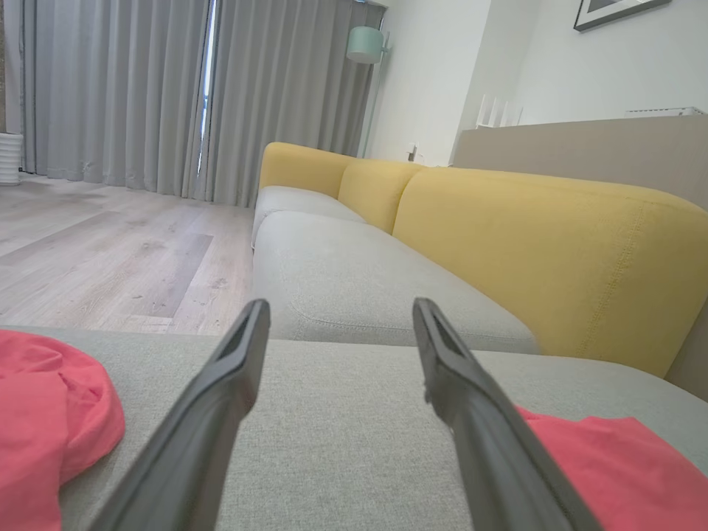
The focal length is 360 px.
Give me the depth of pixel [518, 305]. Answer: Depth: 894 mm.
What's the depth to pixel [482, 279]? Answer: 1043 mm.
Measure pixel [347, 127] to pixel [518, 305], straight line. Answer: Roughly 3098 mm in a straight line.
dist pixel [482, 279] to pixel [535, 133]? Answer: Best guess: 711 mm.
Which of these two is further from the camera: pixel [535, 133], pixel [347, 127]? Answer: It's pixel [347, 127].
